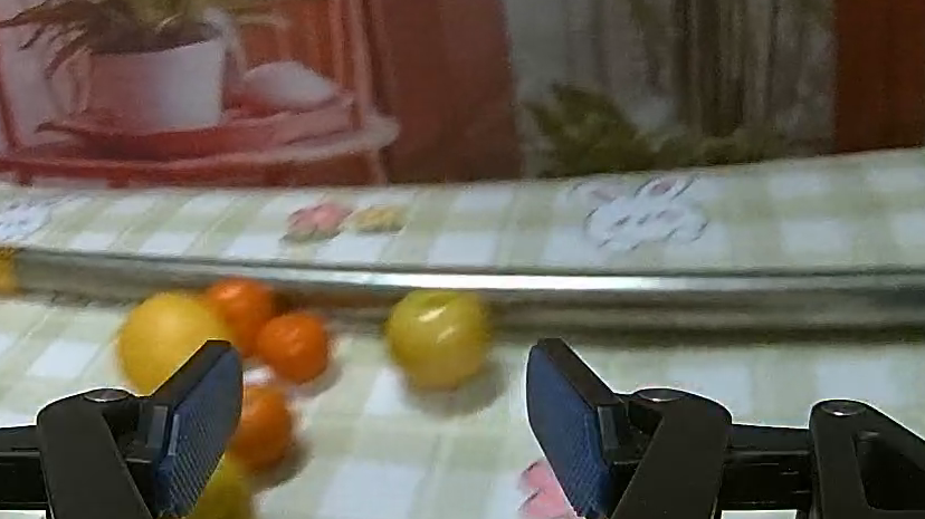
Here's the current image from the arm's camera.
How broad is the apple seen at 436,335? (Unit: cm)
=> 4.5 cm.
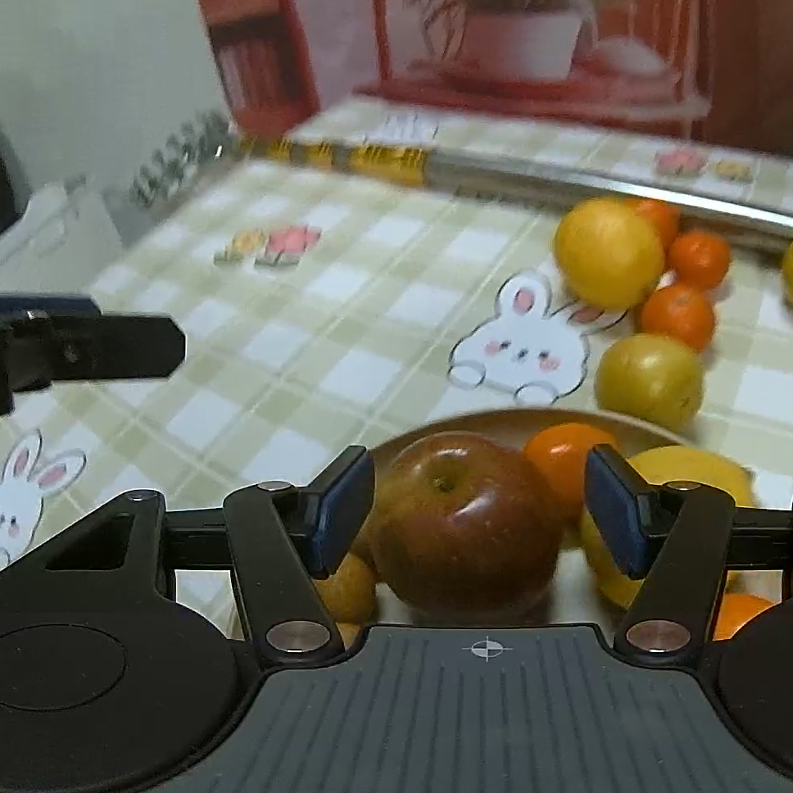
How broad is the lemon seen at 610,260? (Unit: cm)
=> 5.9 cm.
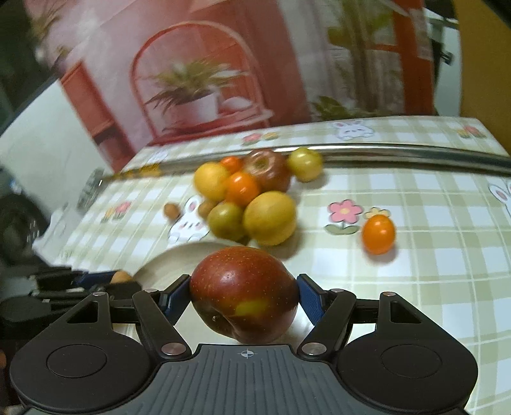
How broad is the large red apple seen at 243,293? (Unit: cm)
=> 5.9 cm.
